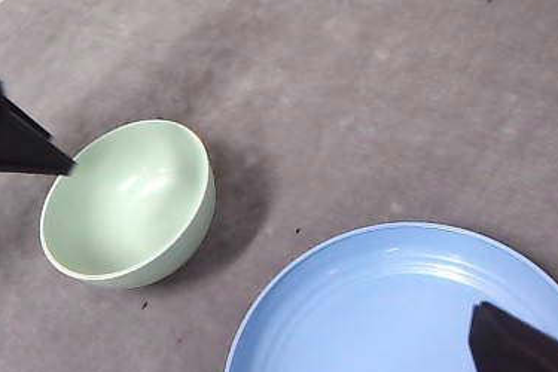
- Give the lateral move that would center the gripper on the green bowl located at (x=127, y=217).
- 0.076 meters left.
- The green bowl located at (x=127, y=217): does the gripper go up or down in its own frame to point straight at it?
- Down.
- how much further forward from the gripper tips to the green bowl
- 0.377 meters.
